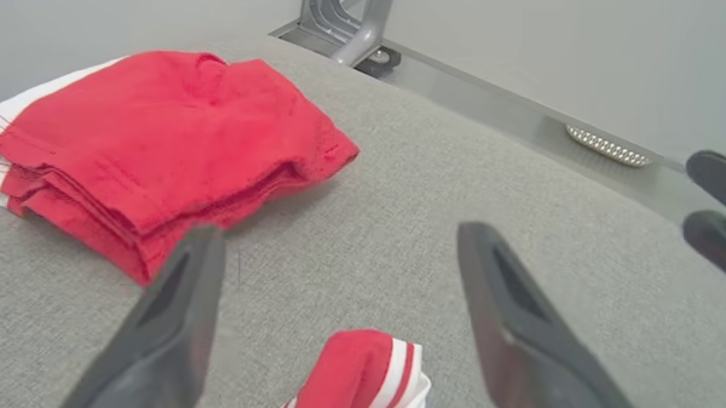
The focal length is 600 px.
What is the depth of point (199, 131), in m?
0.317
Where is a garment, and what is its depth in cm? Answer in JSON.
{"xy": [153, 145], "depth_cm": 30.3}
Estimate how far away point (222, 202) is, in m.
0.308
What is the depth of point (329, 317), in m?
0.304
